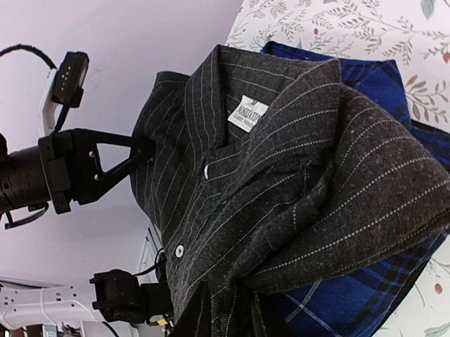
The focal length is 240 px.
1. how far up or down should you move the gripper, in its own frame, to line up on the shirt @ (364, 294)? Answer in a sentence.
The TCP, moving up or down in the gripper frame to center on the shirt @ (364, 294), needs to go 3.2 cm down.
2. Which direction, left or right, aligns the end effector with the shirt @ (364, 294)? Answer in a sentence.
To reach the shirt @ (364, 294), the hand has to go right.
